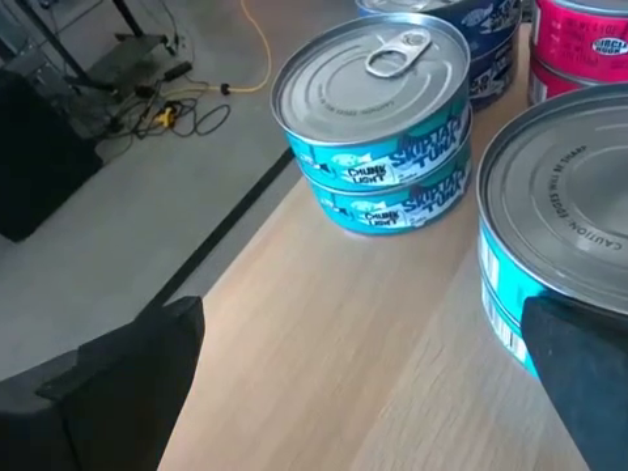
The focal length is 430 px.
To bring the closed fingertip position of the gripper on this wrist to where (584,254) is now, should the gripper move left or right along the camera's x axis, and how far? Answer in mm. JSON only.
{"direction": "right", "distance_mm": 57}

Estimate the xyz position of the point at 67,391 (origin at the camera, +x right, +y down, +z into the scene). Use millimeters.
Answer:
(-35, 22, 61)

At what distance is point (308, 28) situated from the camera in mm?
2481

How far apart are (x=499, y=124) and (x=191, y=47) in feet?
9.922

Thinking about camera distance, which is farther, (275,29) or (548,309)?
(275,29)

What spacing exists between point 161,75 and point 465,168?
295.9cm

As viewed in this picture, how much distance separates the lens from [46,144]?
2.110 meters

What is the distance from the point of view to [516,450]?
129 mm

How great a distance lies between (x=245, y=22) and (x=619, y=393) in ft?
10.251

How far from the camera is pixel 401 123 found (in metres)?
0.156

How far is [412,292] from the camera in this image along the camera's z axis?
0.178m

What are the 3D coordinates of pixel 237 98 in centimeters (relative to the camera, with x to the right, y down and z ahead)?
(-40.6, -72.9, 227.5)

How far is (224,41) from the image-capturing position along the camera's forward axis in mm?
2751

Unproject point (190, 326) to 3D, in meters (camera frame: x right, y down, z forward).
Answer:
(-0.028, 0.021, 0.099)

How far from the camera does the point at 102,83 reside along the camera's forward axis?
9.015ft

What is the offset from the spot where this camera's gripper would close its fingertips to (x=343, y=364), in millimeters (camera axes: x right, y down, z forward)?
(-2, 32, 60)

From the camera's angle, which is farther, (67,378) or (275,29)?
(275,29)

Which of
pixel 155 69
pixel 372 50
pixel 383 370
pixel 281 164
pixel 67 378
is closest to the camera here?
pixel 67 378

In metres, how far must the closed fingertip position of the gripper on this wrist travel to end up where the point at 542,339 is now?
0.042

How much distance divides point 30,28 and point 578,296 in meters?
3.342

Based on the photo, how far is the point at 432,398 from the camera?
14.9 centimetres

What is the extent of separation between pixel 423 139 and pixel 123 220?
2058 mm

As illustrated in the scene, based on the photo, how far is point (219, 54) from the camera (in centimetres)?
266.8

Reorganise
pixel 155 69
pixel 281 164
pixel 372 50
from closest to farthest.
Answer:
pixel 372 50
pixel 281 164
pixel 155 69

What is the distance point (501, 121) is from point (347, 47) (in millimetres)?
92

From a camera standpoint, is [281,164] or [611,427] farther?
[281,164]

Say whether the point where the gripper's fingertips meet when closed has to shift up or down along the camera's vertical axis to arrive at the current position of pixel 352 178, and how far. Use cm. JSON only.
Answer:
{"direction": "up", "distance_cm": 4.3}
